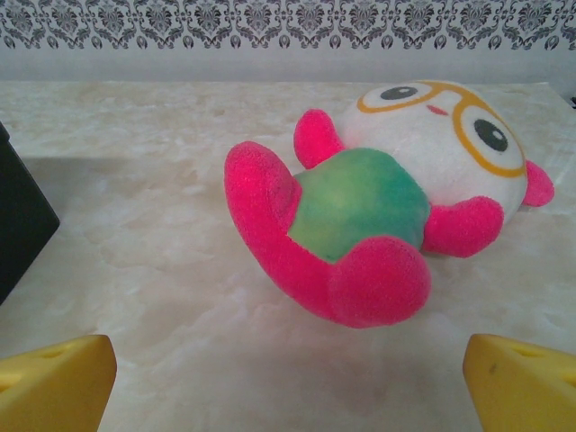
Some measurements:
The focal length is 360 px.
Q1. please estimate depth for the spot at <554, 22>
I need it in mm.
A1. 379 mm

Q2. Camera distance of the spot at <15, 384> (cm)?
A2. 6.7 cm

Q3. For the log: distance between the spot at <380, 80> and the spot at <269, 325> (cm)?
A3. 35.5 cm

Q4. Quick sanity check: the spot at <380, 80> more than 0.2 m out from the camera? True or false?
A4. true

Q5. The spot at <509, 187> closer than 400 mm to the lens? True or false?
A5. true

